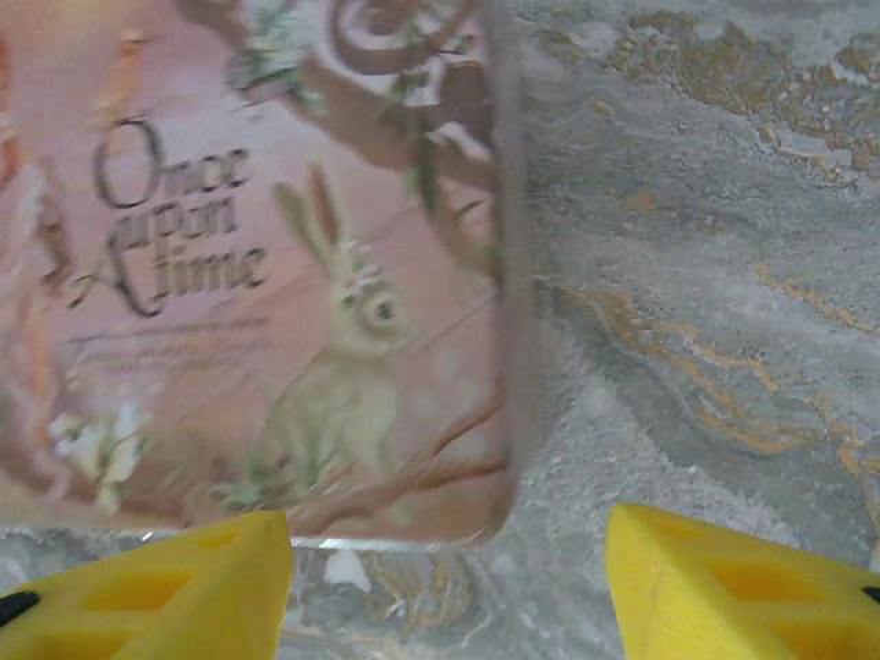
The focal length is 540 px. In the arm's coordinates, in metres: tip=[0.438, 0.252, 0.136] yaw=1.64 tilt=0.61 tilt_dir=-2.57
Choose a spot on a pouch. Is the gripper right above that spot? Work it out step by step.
Pouch: pixel (275, 274)
Spot straight below the gripper: (492, 492)
Gap right in the image ~ -0.057 m
Gap up in the image ~ 0.053 m
Image right, in the arm's axes = (cos(yaw), sin(yaw)) = (cos(1.64), sin(1.64)) = (-0.069, 0.998)
Image up, in the arm's axes = (-sin(yaw), cos(yaw)) = (-0.998, -0.069)
Move = gap right * image right + gap up * image up = -0.057 * (-0.069, 0.998) + 0.053 * (-0.998, -0.069) = (-0.049, -0.061) m
New position = tip + move = (0.438, 0.252) + (-0.049, -0.061) = (0.389, 0.191) m
Length of the move = sqrt((-0.049)**2 + (-0.061)**2) = 0.078 m
Lined up (within 0.02 m)? 0.078 >= 0.02, so no
